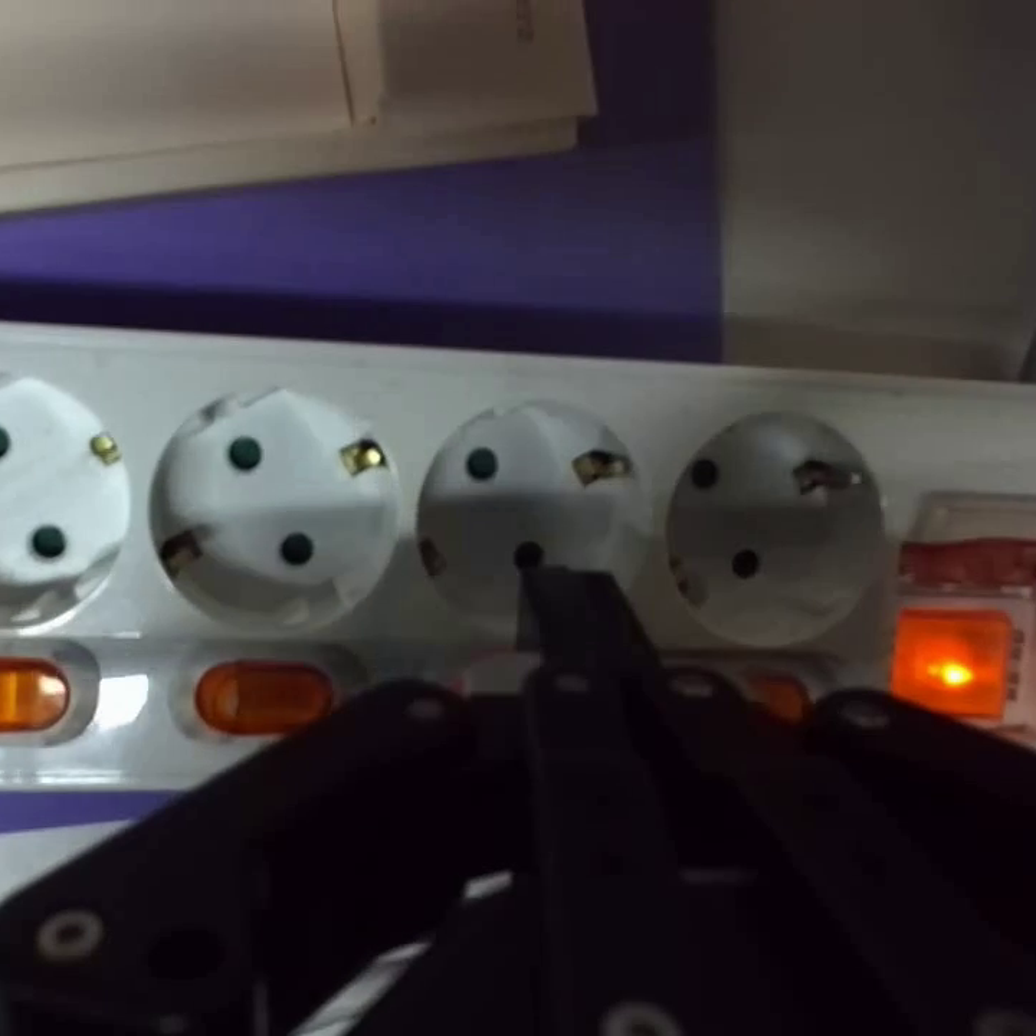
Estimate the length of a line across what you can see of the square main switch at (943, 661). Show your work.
Physical size ≈ 2.3 cm
Opposite edges: (892, 656), (1016, 668)
Apparent size = √((1016 - 892)² + (668 - 656)²) = 125 px
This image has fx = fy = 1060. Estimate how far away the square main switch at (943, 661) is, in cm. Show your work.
Distance = focal length · physical size / apparent size = 1060 · 2.3 / 125 = 19.5 cm
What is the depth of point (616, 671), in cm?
13.5
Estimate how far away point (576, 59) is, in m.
0.175
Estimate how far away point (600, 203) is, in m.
0.208
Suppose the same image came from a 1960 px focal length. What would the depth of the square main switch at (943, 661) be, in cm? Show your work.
Distance = focal length · physical size / apparent size = 1960 · 2.3 / 125 = 36.1 cm
